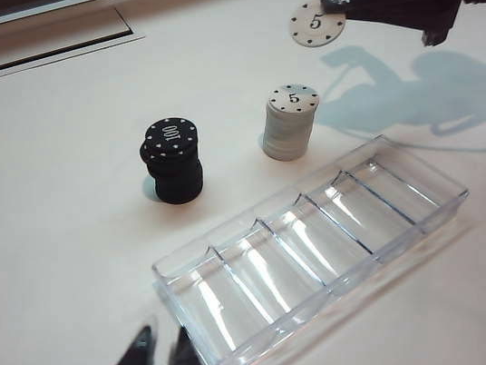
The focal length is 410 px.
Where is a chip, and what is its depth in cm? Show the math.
Position in the image: (316, 24)
Opposite edges: (305, 45), (322, 12)
Span in pixels = sqrt((322 - 305)**2 + (45 - 12)**2) = 37 px
Real span ~ 2.5 cm
Distance = focal length * real span / span in pixels = 410 * 2.5 / 37 = 27.7 cm
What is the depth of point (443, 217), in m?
0.29
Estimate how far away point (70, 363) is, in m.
0.24
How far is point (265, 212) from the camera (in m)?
0.31
